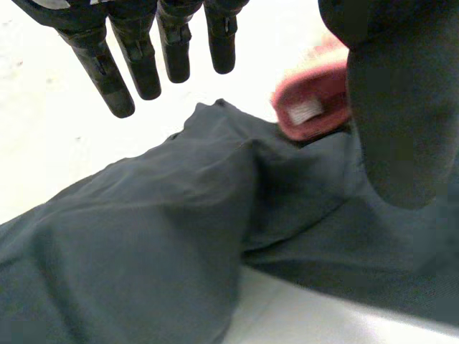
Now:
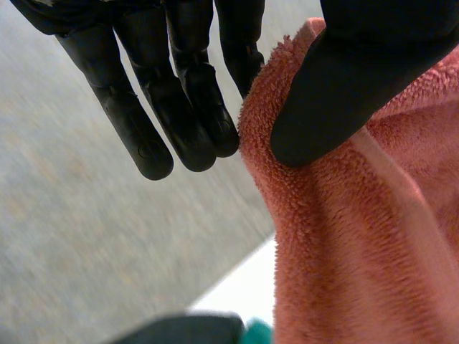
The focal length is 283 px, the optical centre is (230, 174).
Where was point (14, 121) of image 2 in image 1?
out of view
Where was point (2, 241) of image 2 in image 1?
out of view
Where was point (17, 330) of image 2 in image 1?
out of view
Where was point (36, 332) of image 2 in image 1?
out of view
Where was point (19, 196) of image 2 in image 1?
out of view
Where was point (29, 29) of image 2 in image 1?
out of view
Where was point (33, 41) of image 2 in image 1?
out of view
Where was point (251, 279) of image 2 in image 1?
[157, 140]
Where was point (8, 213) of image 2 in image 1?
out of view
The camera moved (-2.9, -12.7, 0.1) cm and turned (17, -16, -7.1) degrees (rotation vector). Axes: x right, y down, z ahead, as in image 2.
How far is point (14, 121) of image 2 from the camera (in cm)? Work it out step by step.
Match in image 1: out of view, so can't triangulate
Depth by eye ≈ 57.2 cm
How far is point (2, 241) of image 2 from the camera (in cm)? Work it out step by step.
Match in image 1: out of view, so can't triangulate
Depth by eye ≈ 56.2 cm
